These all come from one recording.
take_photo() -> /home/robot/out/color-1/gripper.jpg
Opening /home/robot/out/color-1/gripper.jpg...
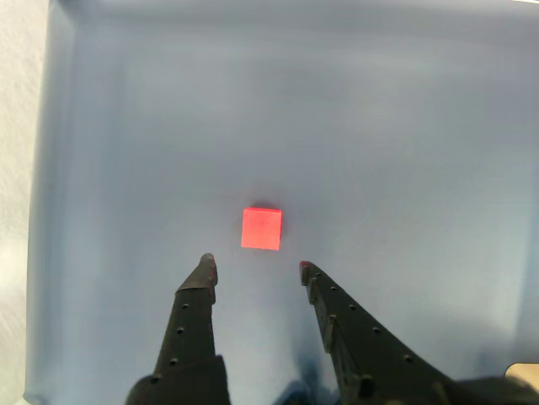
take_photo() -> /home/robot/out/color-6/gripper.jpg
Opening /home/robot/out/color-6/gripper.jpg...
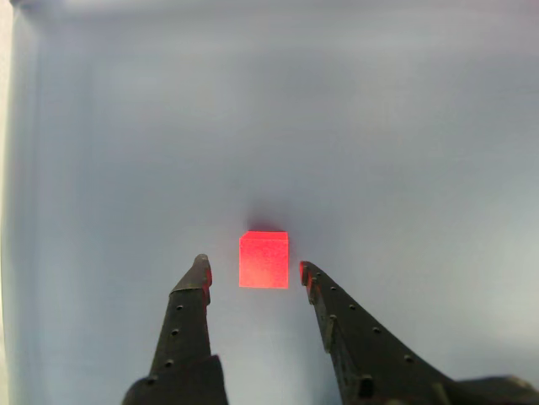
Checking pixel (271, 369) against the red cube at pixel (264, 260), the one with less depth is the red cube at pixel (264, 260).
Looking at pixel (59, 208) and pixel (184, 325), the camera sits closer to pixel (184, 325).
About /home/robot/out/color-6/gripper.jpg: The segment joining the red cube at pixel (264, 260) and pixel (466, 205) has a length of 17.3 centimetres.
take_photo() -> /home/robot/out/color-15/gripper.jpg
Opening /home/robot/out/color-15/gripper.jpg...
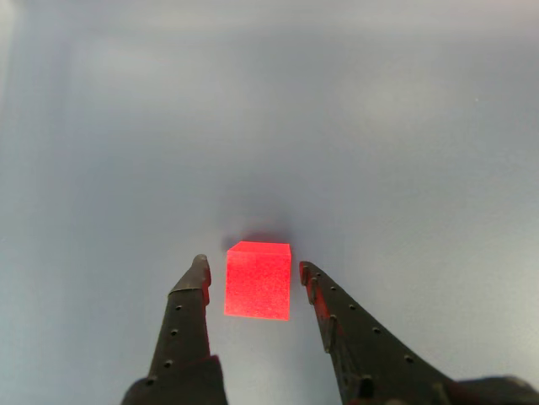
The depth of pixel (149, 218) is 16.2 centimetres.
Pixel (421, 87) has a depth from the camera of 14.8 centimetres.
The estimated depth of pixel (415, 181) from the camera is 15.2 centimetres.
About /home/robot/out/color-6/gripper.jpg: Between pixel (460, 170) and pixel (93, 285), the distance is 32.8 centimetres.
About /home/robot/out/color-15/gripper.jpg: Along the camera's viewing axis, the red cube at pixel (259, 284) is 11.9 centimetres out.
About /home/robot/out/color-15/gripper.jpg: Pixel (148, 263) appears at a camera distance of 16.2 centimetres.
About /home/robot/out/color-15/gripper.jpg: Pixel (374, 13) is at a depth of 14.7 centimetres.
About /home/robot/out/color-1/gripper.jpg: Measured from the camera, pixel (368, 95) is 18.5 centimetres away.
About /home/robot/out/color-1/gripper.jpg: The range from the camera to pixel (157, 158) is 18.5 centimetres.
